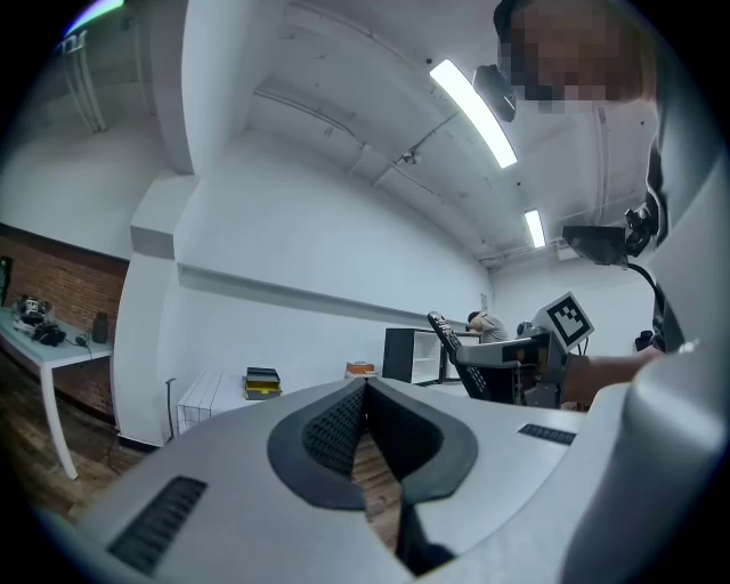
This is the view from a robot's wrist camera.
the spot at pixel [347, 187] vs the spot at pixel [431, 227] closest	The spot at pixel [347, 187].
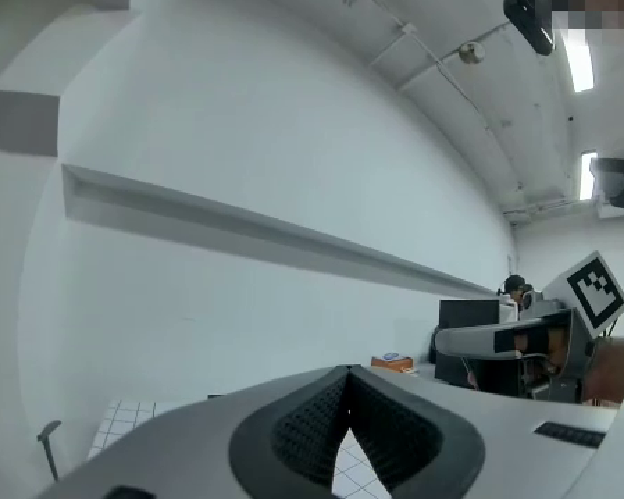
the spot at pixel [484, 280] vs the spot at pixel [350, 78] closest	The spot at pixel [350, 78].
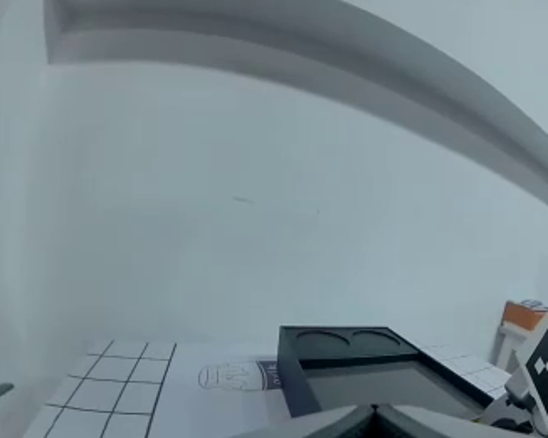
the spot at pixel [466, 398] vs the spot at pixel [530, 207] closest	The spot at pixel [466, 398].
